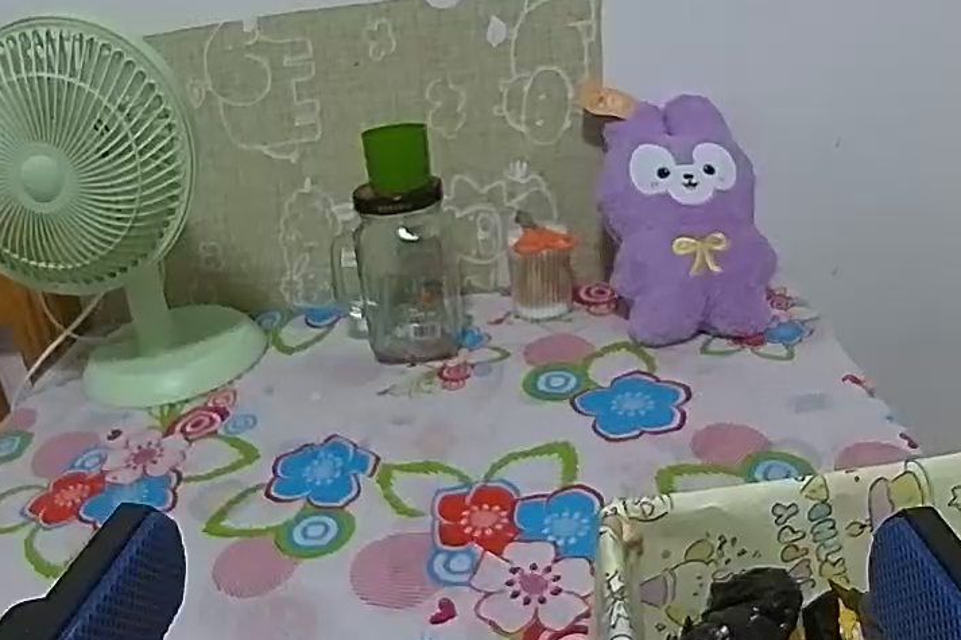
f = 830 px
If the image is turned a quarter turn counterclockwise, does the green fan end up lower or higher than the purple plush rabbit?
[1] lower
[2] higher
[1]
Is pulling the purple plush rabbit to the left in the photo a way to move it away from the green fan?
[1] yes
[2] no
[2]
